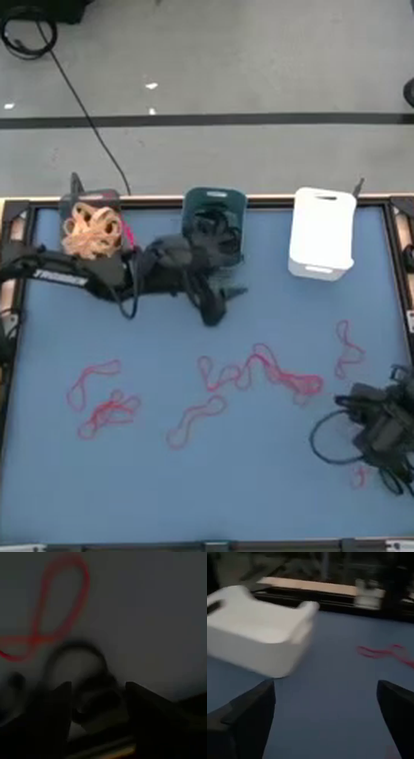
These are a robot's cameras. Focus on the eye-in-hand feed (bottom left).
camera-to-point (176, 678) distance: 7.1in
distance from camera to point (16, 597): 5.3in
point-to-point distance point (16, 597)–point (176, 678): 6.1in
